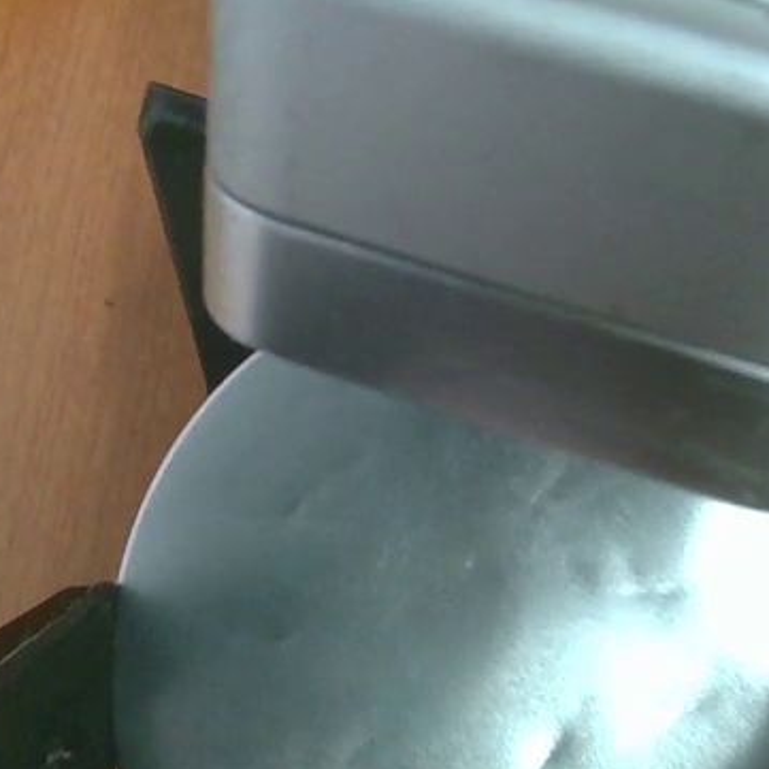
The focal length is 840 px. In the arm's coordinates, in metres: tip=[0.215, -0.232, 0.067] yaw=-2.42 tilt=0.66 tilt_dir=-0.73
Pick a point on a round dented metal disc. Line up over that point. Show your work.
Round dented metal disc: at (420, 629)
Spot straight below the gripper: (477, 641)
Offset right in the image ≈ -0.004 m
Offset up in the image ≈ 0.003 m
Image right, in the arm's axes = (cos(yaw), sin(yaw)) = (cos(-2.42), sin(-2.42)) = (-0.751, -0.661)
Image up, in the arm's axes = (-sin(yaw), cos(yaw)) = (0.661, -0.751)
Move = offset right × image right + offset up × image up = -0.004 × (-0.751, -0.661) + 0.003 × (0.661, -0.751) = (0.005, 0.000) m
Goal = tip + move = (0.215, -0.232) + (0.005, 0.000) = (0.220, -0.232) m
Length of the move = √(0.005² + 0.000²) = 0.005 m
Lined up before the move (within 0.02 m)? 0.005 < 0.02, so yes
